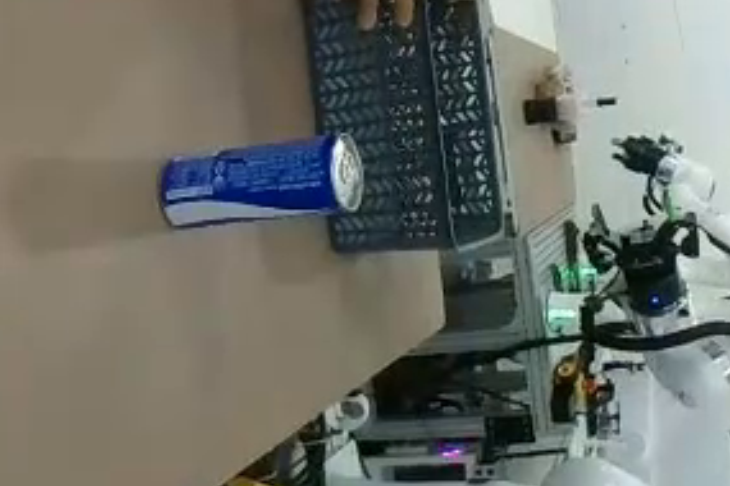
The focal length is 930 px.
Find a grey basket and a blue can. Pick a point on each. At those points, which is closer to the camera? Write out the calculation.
Grey basket: pixel (405, 90), depth ≈ 83.1 cm
Blue can: pixel (308, 175), depth ≈ 58.6 cm
Compare the depths: 58.6 < 83.1
Closer to the camera: blue can
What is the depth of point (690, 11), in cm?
339.1
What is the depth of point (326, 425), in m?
1.12
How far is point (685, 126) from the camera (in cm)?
349.7
